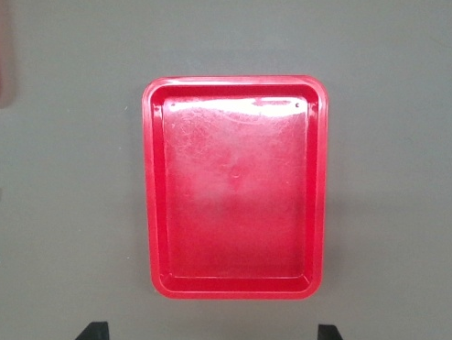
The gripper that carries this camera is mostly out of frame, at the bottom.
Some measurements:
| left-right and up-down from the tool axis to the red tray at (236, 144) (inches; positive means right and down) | [0.3, -4.1] |
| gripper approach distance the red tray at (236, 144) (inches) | 15.3 |
